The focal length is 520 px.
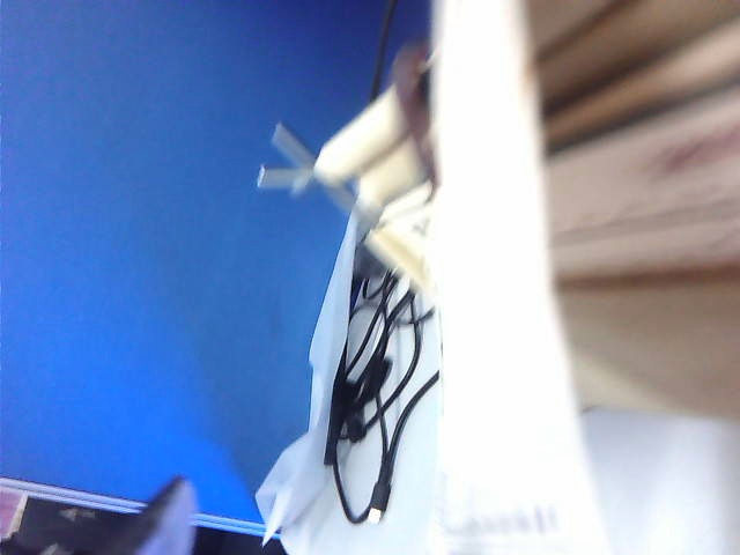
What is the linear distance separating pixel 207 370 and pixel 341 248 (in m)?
0.167

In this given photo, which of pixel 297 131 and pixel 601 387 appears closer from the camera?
pixel 601 387

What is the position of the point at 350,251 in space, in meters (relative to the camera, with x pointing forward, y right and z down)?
(0.474, -0.023, -0.022)

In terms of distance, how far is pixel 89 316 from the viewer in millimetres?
439

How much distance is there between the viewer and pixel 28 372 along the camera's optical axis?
421 millimetres

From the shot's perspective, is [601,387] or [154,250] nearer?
[601,387]

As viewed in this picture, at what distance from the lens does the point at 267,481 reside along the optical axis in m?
0.457

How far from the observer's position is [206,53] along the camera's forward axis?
0.472 m

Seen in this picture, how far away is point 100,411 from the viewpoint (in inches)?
17.48

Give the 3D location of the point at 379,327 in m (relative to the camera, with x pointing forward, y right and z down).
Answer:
(0.454, 0.003, 0.045)

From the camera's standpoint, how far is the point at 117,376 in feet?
1.475

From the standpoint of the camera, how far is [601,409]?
23.2 centimetres

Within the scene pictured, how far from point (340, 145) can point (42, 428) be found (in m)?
0.387

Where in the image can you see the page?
[497, 348]

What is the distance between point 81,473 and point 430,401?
11.96 inches

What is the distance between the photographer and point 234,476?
19.44 inches

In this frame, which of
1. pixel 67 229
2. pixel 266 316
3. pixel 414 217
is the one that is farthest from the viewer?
pixel 266 316

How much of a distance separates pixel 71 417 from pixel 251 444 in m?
0.154
